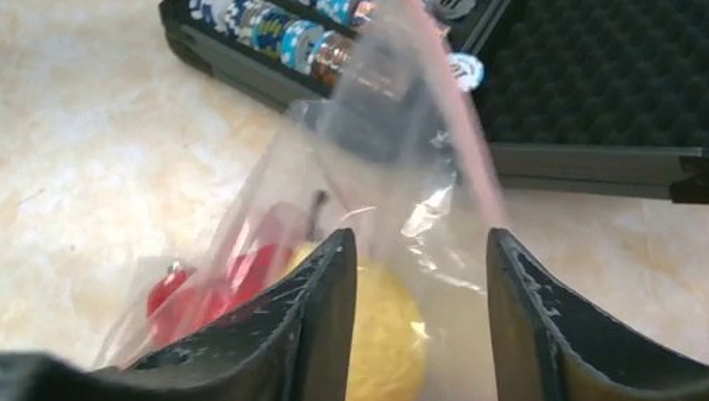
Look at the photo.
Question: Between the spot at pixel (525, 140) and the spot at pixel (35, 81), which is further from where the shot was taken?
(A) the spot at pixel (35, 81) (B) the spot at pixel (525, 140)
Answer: A

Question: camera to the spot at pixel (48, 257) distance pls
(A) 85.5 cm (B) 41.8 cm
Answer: B

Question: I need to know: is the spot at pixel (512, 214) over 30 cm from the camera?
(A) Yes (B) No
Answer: A

